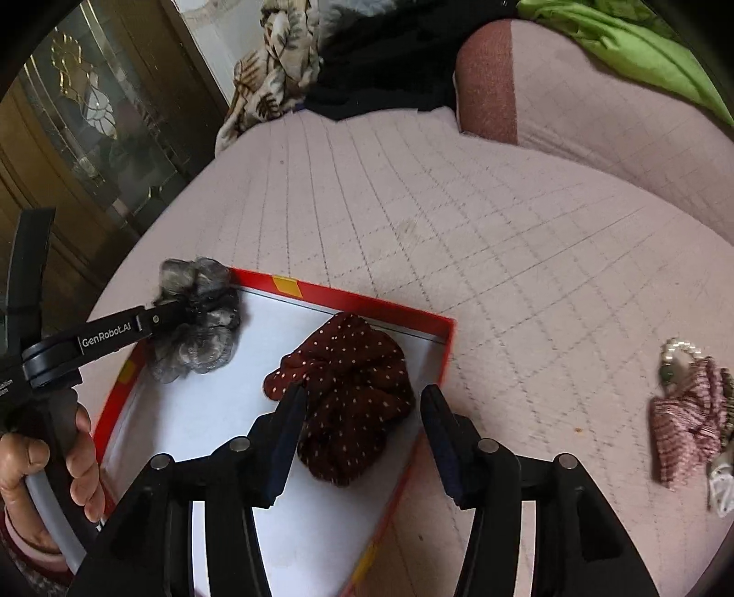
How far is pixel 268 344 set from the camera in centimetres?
20.1

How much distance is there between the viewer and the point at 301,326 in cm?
20.2

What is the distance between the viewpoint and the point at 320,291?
19.0 centimetres

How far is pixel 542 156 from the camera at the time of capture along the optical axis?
0.275 meters

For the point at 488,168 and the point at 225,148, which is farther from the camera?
the point at 225,148

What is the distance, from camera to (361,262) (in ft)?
0.766

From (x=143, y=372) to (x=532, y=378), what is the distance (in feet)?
1.101

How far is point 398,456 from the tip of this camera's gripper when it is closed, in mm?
47

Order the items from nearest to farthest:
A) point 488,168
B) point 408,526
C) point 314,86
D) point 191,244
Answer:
point 408,526 < point 488,168 < point 191,244 < point 314,86

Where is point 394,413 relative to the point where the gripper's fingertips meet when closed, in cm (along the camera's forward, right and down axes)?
(0.3, 1.5, 1.1)

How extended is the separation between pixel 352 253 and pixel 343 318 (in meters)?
0.092

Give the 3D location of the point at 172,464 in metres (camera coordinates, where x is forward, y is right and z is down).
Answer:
(0.062, -0.058, 0.045)

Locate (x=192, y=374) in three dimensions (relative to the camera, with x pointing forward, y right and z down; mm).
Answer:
(205, -144, 49)

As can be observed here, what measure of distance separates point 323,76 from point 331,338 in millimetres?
582

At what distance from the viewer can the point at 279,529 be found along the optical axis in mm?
127

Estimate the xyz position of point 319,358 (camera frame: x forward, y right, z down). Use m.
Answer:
(0.151, -0.024, 0.023)

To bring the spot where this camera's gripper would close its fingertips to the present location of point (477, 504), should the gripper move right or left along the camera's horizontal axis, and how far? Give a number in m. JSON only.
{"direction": "right", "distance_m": 0.031}

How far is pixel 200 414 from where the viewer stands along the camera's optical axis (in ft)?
0.594

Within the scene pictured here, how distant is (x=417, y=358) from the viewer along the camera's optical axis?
6.68 inches

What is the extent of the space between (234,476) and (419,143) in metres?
0.404

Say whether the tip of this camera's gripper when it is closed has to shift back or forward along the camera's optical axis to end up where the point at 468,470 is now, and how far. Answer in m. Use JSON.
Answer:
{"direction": "back", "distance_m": 0.061}

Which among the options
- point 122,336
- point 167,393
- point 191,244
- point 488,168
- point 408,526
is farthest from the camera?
point 191,244

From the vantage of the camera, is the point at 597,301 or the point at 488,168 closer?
the point at 597,301

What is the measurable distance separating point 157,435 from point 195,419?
0.052 meters

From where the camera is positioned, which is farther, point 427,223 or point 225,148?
point 225,148

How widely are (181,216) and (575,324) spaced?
1.892 feet

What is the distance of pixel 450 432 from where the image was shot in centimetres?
8.3
